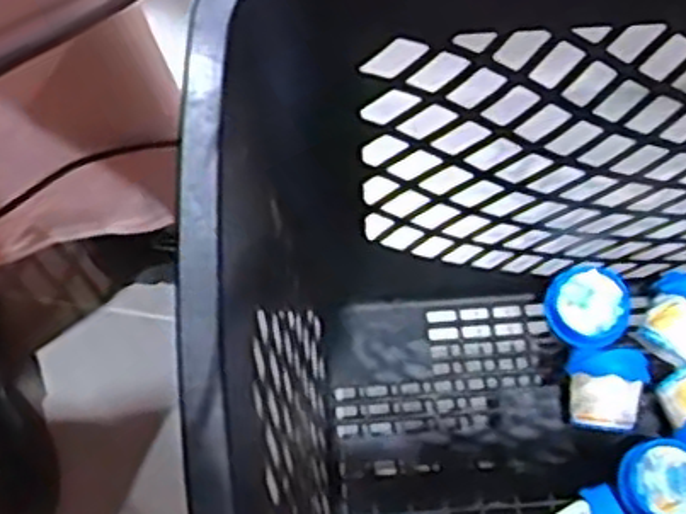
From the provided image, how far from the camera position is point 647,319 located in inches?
33.36

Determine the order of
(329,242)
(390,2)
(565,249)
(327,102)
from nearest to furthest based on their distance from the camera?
(390,2) → (327,102) → (329,242) → (565,249)

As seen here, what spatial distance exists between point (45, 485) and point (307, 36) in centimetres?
54.7

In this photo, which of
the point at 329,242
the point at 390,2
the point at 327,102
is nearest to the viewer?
the point at 390,2

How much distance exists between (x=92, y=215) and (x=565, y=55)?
0.387 m

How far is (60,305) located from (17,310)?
0.132ft

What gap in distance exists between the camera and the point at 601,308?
0.820m

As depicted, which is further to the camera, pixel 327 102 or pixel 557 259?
pixel 557 259

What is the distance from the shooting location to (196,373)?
398 millimetres

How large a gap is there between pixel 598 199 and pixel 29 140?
400 millimetres

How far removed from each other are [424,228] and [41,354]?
41.2 centimetres

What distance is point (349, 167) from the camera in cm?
65.3

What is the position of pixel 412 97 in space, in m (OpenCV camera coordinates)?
(0.043, -0.098, 0.596)

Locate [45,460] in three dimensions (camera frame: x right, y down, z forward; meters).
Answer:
(-0.271, 0.185, 0.886)

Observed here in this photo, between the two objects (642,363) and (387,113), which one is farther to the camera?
(642,363)

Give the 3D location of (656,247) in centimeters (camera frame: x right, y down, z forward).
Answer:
(26.3, -0.8, 80.6)

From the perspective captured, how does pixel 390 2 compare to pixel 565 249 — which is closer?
pixel 390 2

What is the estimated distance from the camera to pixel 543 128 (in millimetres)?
625

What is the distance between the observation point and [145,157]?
2.267ft

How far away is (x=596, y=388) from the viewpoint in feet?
2.573

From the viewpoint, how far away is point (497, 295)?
0.875m

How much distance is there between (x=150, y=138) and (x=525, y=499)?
431mm

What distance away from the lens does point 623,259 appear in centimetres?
82.2
